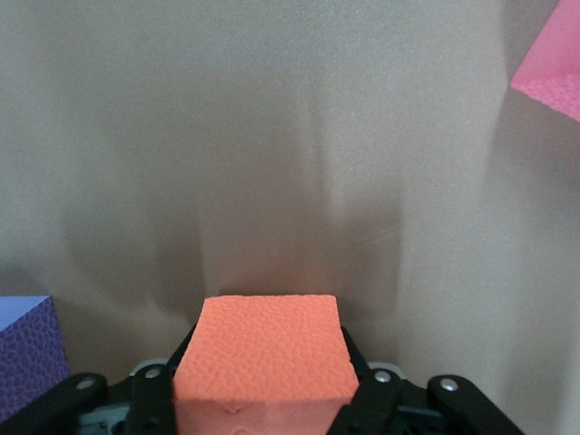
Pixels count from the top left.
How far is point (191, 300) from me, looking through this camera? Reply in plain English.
Estimated at 16.0 cm.
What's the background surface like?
Plain grey, with soft shadows
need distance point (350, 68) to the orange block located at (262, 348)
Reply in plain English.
Roughly 10.7 cm.
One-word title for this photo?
Blocks
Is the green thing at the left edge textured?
Yes, but it's purple
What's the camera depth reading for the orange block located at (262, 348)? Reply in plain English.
Roughly 11.7 cm.
